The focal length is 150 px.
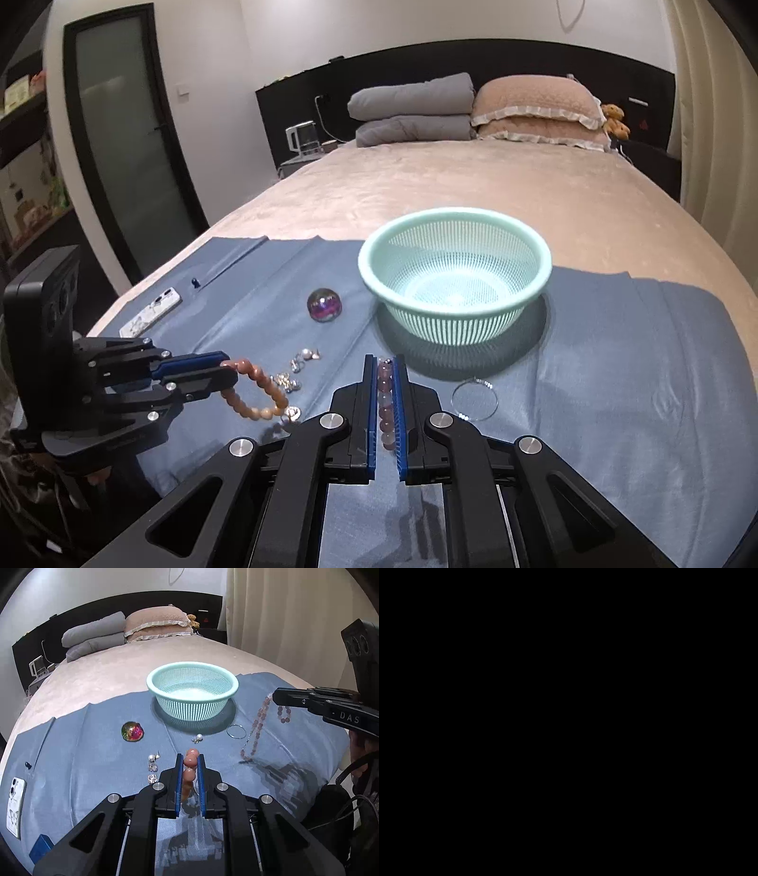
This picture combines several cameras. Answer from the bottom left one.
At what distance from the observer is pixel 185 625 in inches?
47.03

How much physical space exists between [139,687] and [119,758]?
0.25 metres

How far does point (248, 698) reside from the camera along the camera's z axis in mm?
392

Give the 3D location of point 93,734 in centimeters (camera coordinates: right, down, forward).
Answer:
(-20.9, 2.5, 27.1)

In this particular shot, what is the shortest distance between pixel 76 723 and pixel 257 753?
0.42 metres

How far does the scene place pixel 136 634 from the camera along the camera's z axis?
1.11 metres

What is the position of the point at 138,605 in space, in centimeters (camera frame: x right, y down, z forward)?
(-56.1, -130.6, 115.2)

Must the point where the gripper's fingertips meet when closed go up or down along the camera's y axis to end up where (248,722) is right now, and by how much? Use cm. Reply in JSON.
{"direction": "up", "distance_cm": 3.6}

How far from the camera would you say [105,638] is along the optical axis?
959mm

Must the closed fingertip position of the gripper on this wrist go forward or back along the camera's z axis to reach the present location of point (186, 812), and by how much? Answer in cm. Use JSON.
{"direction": "forward", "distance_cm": 4.4}

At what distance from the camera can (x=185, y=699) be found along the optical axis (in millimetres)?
242

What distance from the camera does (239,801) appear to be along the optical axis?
0.06 metres

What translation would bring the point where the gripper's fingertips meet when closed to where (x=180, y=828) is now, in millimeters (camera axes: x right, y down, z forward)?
(-11, 105, 27)

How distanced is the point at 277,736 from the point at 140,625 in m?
1.38

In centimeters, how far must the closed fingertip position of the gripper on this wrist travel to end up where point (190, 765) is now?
1.5

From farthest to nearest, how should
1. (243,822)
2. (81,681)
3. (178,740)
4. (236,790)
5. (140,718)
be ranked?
(81,681) → (140,718) → (178,740) → (236,790) → (243,822)

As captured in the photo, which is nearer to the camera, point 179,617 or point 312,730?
point 312,730

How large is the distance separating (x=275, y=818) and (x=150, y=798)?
64 millimetres

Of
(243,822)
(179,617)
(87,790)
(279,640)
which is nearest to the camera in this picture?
(243,822)

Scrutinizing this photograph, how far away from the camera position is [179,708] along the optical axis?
10.81 inches

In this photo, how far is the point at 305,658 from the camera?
2.672ft

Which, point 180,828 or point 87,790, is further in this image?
point 87,790

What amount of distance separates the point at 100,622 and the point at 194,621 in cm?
108.8

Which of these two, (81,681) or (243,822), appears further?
(81,681)

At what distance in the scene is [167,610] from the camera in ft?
3.65

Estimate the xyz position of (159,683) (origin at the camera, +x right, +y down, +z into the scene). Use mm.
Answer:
(-72, -97, 344)

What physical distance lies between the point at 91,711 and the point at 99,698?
69mm
